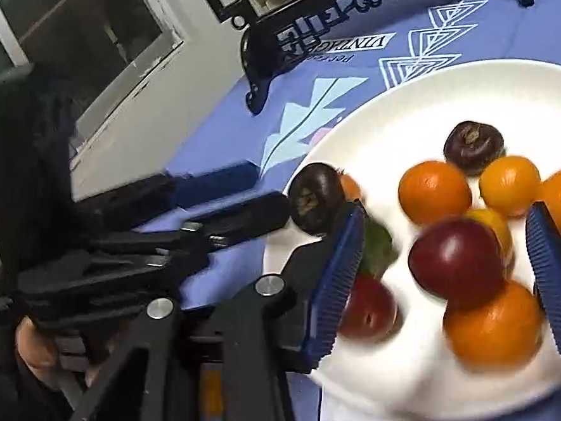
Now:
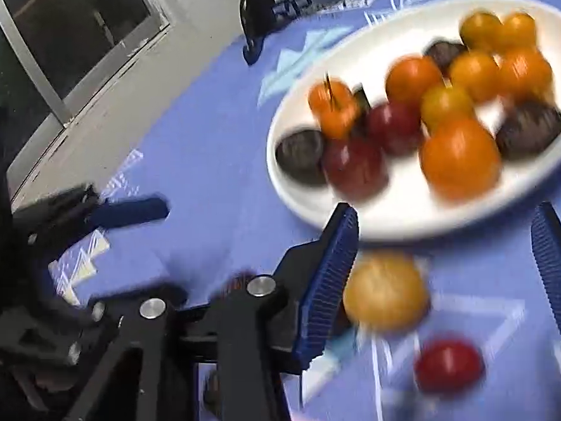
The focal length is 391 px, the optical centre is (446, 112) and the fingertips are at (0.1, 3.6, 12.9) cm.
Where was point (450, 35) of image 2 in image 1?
[478, 115]
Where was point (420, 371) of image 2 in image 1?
out of view
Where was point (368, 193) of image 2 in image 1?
[377, 338]
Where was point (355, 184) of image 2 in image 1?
[362, 329]
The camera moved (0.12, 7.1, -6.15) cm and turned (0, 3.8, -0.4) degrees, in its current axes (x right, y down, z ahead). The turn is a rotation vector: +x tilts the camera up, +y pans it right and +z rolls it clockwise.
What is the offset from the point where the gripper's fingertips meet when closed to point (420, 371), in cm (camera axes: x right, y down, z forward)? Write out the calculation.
In image 1: out of view, so can't triangulate
Estimated depth: about 14.7 cm
Right of the camera: about -1.2 cm
Down from the camera: about 11.6 cm
From the fingertips = (right, down, depth) - fingertips = (-1.2, 11.6, 14.7) - (0.1, 3.6, 12.9) = (-1.3, 8.0, 1.8) cm
Between the fingers? no
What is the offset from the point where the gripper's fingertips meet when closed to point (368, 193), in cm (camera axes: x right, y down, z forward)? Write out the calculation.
In image 1: (377, 338)
Lens distortion: too large to triangulate
Estimated depth: about 24.7 cm
Right of the camera: about -5.1 cm
Down from the camera: about 5.3 cm
From the fingertips = (right, down, depth) - fingertips = (-5.1, 5.3, 24.7) - (0.1, 3.6, 12.9) = (-5.2, 1.7, 11.8) cm
Between the fingers? no
